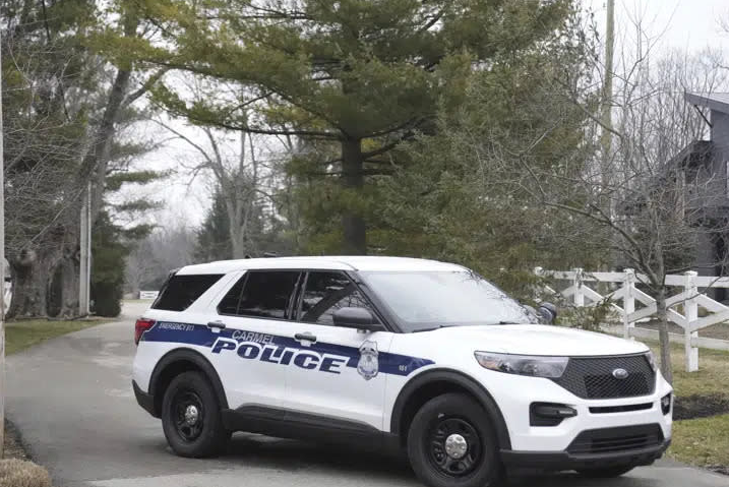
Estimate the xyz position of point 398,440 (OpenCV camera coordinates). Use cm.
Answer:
(25, 146, 836)

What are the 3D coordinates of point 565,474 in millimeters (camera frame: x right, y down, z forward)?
(1631, 1870, 9153)

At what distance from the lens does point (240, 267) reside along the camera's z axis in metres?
10.2

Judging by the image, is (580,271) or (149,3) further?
(149,3)

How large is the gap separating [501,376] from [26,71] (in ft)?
40.0

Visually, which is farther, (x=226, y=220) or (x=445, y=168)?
(x=226, y=220)

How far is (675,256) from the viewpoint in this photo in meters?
19.6

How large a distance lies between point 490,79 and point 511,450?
30.8 ft

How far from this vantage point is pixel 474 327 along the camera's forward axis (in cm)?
869

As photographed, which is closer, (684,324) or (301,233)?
(684,324)

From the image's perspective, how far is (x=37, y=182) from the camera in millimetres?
15857

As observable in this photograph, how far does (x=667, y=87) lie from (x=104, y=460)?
7828 mm

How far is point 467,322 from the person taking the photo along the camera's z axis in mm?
8951

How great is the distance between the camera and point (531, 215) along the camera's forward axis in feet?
46.3

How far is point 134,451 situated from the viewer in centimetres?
1053

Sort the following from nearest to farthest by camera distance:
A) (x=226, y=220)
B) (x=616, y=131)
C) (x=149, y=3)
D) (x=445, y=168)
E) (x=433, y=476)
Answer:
(x=433, y=476)
(x=616, y=131)
(x=445, y=168)
(x=149, y=3)
(x=226, y=220)

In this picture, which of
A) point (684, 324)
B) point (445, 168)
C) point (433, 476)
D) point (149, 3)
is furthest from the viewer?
point (149, 3)

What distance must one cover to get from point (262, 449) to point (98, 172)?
30036 millimetres

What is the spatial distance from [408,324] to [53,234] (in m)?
24.7

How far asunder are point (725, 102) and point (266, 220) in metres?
34.8

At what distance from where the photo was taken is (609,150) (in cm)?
1385

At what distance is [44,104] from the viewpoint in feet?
63.2

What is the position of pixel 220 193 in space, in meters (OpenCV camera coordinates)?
(-8.16, -2.82, 64.13)
